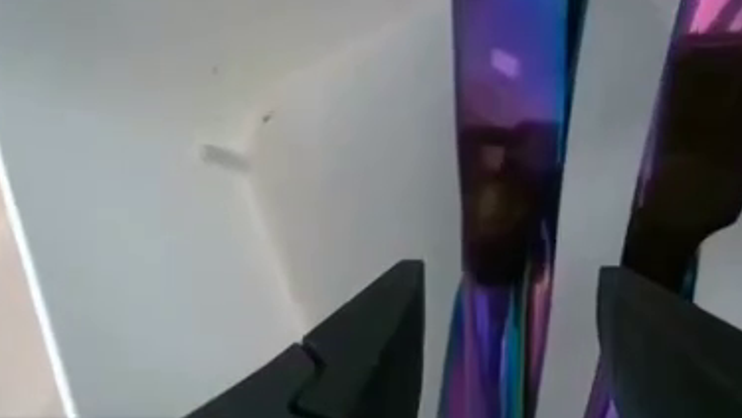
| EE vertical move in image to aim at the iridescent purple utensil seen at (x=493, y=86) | up |
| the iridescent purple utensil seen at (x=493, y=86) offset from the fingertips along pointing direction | 11 mm |
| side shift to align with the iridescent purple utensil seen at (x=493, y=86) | left: 3 mm |
